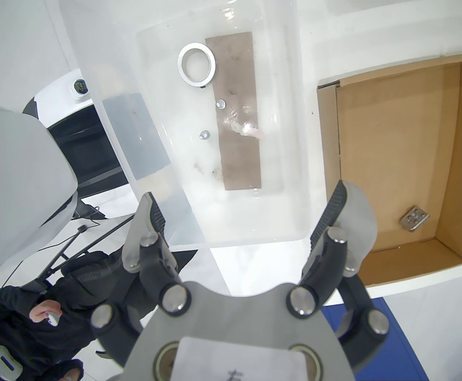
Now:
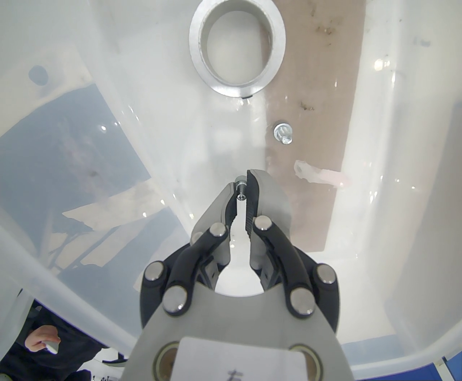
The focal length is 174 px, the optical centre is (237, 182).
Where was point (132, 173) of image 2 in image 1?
[148, 123]
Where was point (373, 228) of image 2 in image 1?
[289, 170]
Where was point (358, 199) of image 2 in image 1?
[273, 148]
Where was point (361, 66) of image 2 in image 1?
[255, 72]
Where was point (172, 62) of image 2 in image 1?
[171, 72]
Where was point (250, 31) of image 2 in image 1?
[203, 59]
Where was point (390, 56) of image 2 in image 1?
[269, 66]
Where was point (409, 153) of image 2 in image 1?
[294, 118]
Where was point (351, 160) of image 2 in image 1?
[262, 121]
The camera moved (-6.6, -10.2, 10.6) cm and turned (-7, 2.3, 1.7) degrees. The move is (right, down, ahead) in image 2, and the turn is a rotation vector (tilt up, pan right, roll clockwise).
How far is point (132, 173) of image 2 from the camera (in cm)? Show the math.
In image 1: (148, 123)
Lens distortion: small
Without the rotation = (148, 123) rotated by (7, -2.3, -1.7) degrees = (132, 100)
Disparity in y = 100 - 173 = -73 px
Pixels from centre = 100 - 182 = -82 px
Depth = (focal length × move down - pixels from centre × move ahead) / disparity = (174 × (-10.2) - (-82) × 10.6) / (-73) = (-1774.8 - (-869.2)) / (-73) = -905.6 / (-73) = 12.4 cm
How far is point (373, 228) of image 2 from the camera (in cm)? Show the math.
In image 1: (289, 170)
Lens distortion: small
Without the rotation = (289, 170) rotated by (7, -2.3, -1.7) degrees = (282, 147)
Disparity in x = 282 - 373 = -91 px
Pixels from centre = 282 - 237 = 45 px
Depth = (focal length × move right - pixels from centre × move ahead) / disparity = (174 × (-6.6) - 45 × 10.6) / (-91) = (-1148.4 - 477) / (-91) = -1625.4 / (-91) = 17.9 cm
